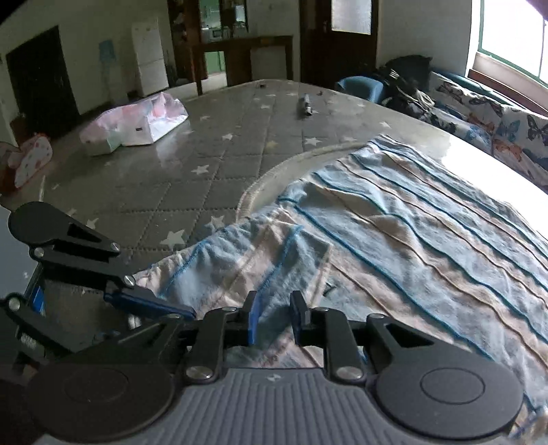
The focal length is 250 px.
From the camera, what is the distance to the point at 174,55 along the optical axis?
3748mm

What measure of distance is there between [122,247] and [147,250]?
0.034 m

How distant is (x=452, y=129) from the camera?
118.8 cm

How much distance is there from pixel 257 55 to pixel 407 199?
317.6 centimetres

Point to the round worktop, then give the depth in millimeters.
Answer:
(212, 154), 342 millimeters

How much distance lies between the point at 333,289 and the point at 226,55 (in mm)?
3574

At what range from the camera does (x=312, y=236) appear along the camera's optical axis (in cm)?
20.3

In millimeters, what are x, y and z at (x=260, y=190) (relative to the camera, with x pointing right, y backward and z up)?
(-14, -280, 53)

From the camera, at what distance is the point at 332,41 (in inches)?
79.13

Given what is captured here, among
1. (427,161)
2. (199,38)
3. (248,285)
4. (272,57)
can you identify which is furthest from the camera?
(199,38)

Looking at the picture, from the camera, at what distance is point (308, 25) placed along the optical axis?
1.978 metres

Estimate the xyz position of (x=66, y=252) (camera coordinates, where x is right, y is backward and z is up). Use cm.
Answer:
(-13.7, -12.9, -0.9)

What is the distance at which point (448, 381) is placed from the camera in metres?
0.046

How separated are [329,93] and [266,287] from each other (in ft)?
1.846

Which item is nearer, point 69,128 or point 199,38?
point 69,128

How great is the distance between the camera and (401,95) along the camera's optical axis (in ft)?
3.962

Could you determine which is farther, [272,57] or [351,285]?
[272,57]

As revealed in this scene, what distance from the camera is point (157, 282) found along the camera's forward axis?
178 mm
